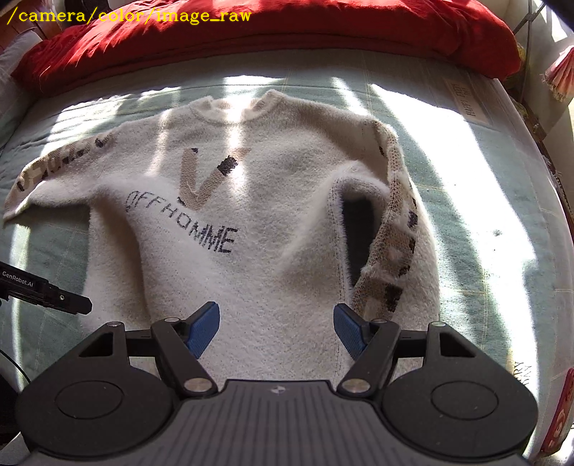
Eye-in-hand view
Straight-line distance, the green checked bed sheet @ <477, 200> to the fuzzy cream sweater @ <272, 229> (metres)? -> 0.328 metres
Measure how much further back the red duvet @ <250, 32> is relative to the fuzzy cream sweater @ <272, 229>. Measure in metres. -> 0.174 metres
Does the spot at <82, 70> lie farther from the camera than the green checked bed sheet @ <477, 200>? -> yes
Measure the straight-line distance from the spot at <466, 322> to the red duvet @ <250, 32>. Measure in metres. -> 0.719 metres
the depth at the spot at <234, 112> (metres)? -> 0.407 metres
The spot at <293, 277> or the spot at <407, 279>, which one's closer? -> the spot at <407, 279>
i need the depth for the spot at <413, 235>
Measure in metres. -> 0.255 metres
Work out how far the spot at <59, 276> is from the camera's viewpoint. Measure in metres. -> 0.330 metres
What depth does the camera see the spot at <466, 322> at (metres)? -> 0.268 metres
